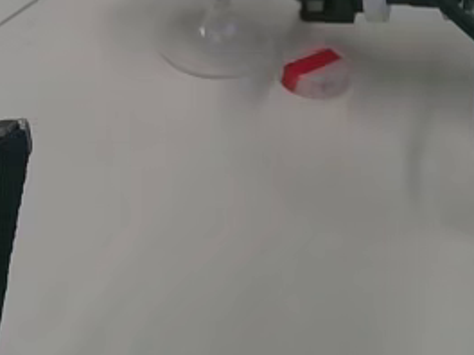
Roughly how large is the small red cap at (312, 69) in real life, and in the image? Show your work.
Actual span ≈ 2.7 cm
Endpoints: (305, 54), (326, 97)
Span in the image = √((326 - 305)² + (97 - 54)²) = 48 px
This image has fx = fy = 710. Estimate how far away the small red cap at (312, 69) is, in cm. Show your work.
Distance from the camera = focal length × actual span / span in the image = 710 × 2.7 / 48 = 39.9 cm
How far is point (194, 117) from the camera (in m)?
0.355
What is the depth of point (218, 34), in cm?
40.8
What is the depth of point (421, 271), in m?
0.287
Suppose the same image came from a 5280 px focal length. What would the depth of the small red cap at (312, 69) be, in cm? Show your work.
Distance from the camera = focal length × actual span / span in the image = 5280 × 2.7 / 48 = 297.0 cm
